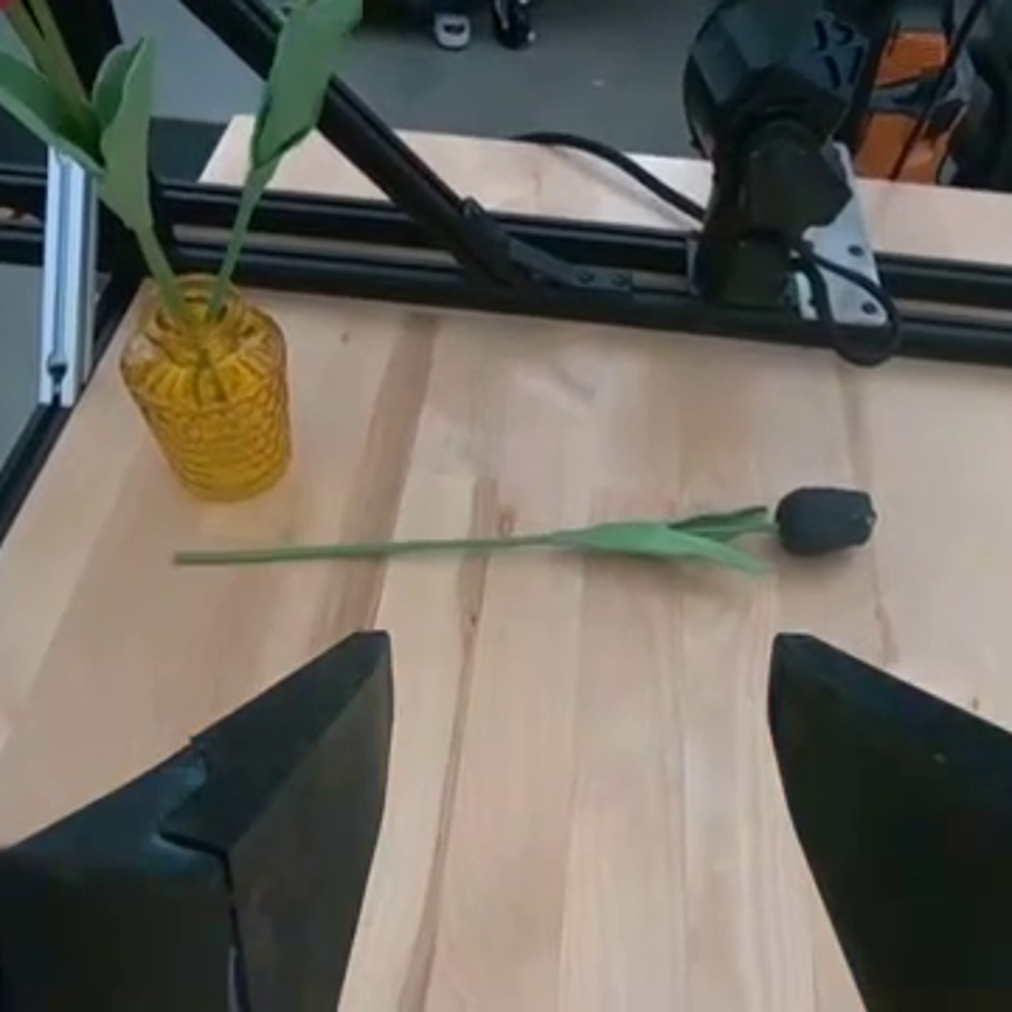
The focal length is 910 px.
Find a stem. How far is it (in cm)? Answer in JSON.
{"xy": [375, 549], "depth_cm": 43.9}
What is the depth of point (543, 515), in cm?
45.8
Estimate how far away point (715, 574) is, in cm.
44.1
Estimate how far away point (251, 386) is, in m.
0.415
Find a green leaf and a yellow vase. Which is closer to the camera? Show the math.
Green leaf: at (1, 74), depth ≈ 22.9 cm
Yellow vase: at (200, 378), depth ≈ 40.2 cm
Comparison: 22.9 < 40.2
Closer to the camera: green leaf
